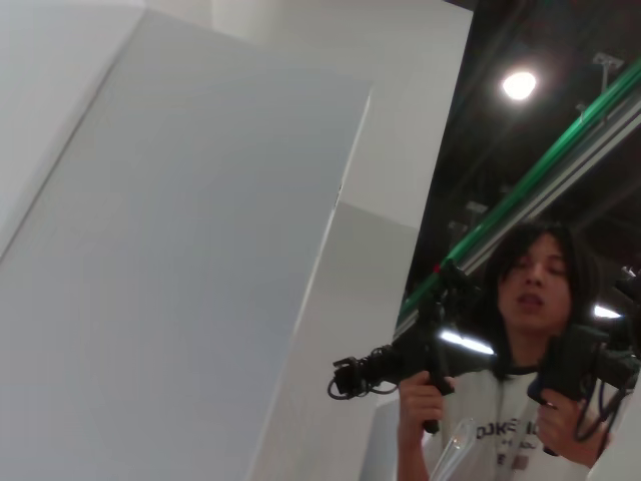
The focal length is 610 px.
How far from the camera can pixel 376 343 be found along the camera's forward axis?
6.326 feet

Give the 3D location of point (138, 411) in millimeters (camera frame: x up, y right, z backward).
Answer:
(-204, -212, -747)

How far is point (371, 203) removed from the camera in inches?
85.54

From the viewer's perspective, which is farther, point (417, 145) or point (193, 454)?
point (417, 145)

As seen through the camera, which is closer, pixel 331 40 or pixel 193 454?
pixel 193 454

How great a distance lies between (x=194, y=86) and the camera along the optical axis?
954mm

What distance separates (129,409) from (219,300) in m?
0.17

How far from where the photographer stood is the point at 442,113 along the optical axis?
238.3 cm

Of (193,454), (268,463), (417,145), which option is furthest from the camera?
(417,145)

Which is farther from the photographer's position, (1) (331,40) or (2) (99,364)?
(1) (331,40)

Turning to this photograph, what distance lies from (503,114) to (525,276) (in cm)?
355.1

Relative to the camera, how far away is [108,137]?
897 millimetres

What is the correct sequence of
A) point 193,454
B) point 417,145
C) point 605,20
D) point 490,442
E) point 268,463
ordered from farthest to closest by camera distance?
point 605,20 > point 417,145 > point 268,463 > point 490,442 > point 193,454

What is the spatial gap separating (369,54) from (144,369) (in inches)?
77.85

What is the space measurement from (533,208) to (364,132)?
2.04m

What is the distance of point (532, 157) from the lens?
469.4cm

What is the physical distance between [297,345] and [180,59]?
1131 mm

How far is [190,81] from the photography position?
95.7 cm

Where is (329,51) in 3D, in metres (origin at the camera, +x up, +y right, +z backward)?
(0.767, 0.061, -2.444)

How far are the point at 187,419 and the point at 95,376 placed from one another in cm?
12.5

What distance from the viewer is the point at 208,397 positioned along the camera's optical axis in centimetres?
76.4

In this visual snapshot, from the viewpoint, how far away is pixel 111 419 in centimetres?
73.9

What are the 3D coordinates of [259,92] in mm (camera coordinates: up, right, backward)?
(238, -85, -964)
